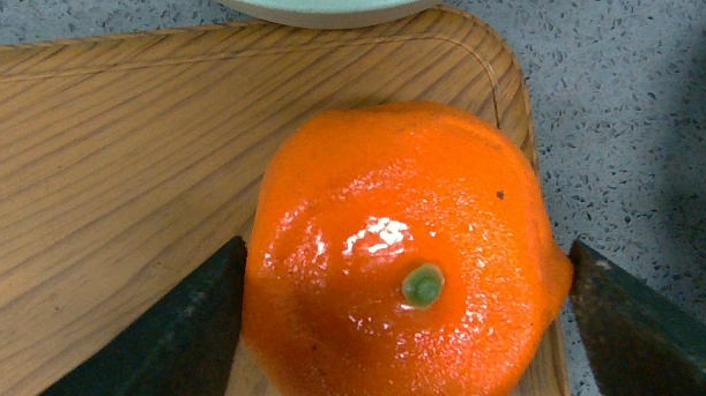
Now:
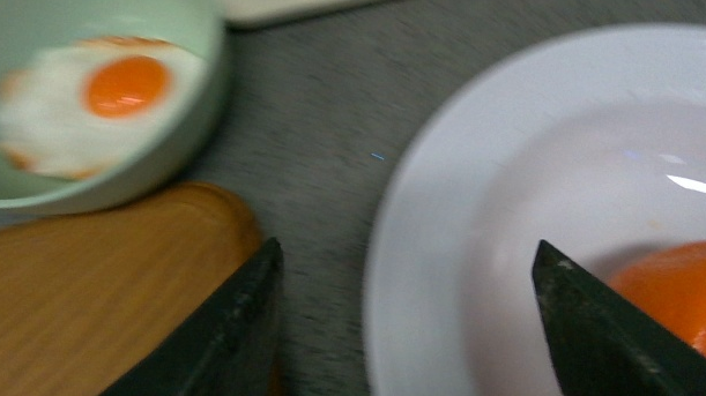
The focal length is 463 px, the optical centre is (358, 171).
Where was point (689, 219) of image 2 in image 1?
out of view
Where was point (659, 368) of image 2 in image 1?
on the gripper
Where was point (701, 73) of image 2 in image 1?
out of view
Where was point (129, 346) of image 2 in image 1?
hidden
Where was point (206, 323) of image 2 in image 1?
on the gripper
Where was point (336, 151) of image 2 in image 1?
out of view
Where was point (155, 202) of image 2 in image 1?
[405, 27]
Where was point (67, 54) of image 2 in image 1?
out of view
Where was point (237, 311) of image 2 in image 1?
on the gripper
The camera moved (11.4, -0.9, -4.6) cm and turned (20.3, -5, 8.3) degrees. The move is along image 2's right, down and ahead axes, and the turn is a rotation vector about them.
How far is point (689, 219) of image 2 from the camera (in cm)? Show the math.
Match in image 1: out of view, so can't triangulate
Depth by eye ≈ 18.1 cm
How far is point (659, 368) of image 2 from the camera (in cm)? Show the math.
Match in image 1: it moves with the camera, so can't triangulate
Depth by eye ≈ 6.5 cm
